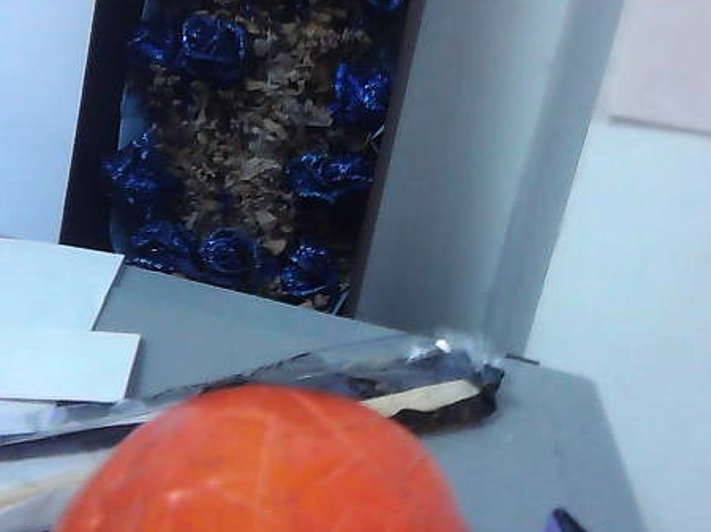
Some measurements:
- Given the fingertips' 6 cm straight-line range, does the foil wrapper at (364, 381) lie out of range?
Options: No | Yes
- Yes
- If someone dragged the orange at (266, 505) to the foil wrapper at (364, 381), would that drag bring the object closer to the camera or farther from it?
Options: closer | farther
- farther
